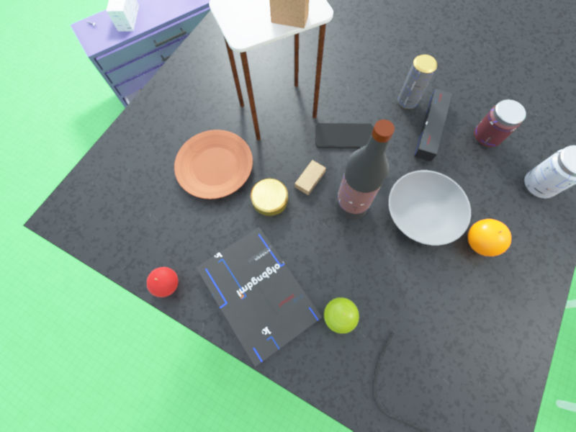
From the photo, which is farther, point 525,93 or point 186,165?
point 525,93

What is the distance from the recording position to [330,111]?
2.845 ft

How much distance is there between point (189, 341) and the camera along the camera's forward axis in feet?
4.559

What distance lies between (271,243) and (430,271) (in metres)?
0.355

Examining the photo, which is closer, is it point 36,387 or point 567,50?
point 567,50

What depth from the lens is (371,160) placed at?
1.798 feet

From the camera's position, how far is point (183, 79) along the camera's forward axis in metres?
0.914

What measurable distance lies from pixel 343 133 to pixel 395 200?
8.62 inches

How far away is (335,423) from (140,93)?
4.399 feet

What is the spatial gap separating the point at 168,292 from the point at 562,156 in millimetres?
859

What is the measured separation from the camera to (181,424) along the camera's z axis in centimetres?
128.3

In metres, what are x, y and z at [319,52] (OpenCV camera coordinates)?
(0.064, -0.331, 0.663)

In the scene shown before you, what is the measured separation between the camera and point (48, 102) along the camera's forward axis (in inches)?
72.87

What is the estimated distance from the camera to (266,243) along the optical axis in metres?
0.721

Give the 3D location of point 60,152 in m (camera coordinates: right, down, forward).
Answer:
(-1.210, -0.338, 1.733)

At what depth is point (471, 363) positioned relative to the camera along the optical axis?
2.126 ft

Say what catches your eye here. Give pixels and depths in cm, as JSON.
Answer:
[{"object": "book", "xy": [258, 295], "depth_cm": 68.1}, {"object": "plate", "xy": [213, 164], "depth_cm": 81.3}, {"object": "phone", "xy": [343, 135], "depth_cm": 83.1}, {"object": "can", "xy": [417, 81], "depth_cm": 77.0}]
